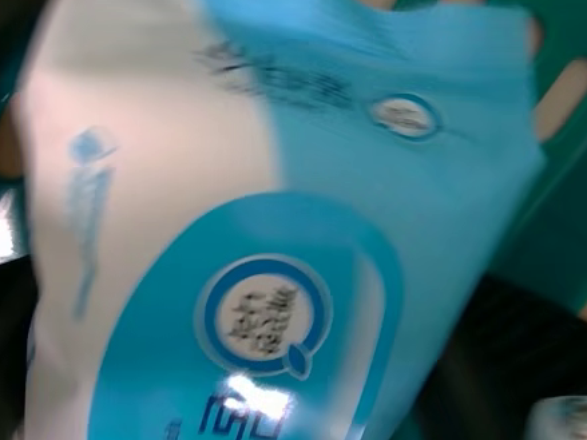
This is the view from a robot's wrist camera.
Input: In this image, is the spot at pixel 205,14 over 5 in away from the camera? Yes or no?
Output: no
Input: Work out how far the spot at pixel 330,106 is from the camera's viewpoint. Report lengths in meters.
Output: Estimated at 0.08 m.
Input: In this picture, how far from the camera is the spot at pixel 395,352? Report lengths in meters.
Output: The camera is 0.09 m from the spot at pixel 395,352.
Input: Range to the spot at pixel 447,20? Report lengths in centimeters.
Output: 10 cm from the camera.
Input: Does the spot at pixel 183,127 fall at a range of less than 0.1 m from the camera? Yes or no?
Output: yes
